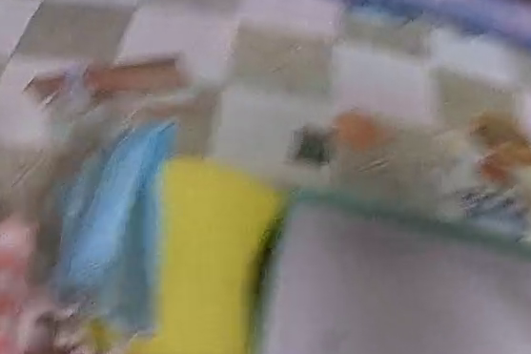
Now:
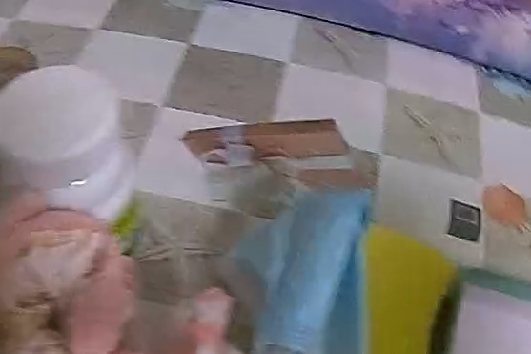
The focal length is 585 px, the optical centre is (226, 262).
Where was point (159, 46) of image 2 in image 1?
[15, 2]
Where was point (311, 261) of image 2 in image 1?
[106, 185]
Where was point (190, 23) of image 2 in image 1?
out of view
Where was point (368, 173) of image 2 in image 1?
[209, 106]
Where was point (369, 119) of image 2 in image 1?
[215, 54]
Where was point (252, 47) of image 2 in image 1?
out of view
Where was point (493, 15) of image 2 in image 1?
out of view
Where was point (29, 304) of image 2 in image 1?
out of view
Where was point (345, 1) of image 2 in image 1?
out of view
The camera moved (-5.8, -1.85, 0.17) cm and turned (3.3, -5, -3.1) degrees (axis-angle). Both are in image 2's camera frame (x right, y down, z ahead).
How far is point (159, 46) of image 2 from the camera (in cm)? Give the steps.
Same point in image 1: (15, 2)
Lens distortion: too large to triangulate
Estimated depth ≈ 36.9 cm
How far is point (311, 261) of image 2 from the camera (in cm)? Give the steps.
Same point in image 1: (106, 185)
Lens distortion: small
Corrected for the turn = (106, 185) rotated by (-3.3, 5, 3.1) degrees = (162, 215)
Disparity in x = 162 - 311 = -149 px
Pixels from centre = 162 - 226 = -64 px
Depth = (focal length * move right - pixels from centre * move ahead) / disparity = (585 * (-5.8) - (-64) * 0.17) / (-149) = (-3393 - (-10.88)) / (-149) = -3382.12 / (-149) = 22.7 cm
